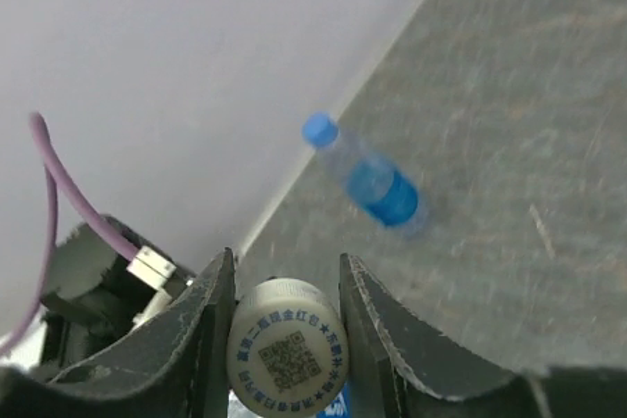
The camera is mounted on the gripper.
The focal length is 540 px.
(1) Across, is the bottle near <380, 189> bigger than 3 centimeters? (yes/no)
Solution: yes
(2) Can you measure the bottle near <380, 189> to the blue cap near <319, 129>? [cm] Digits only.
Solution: 10.8
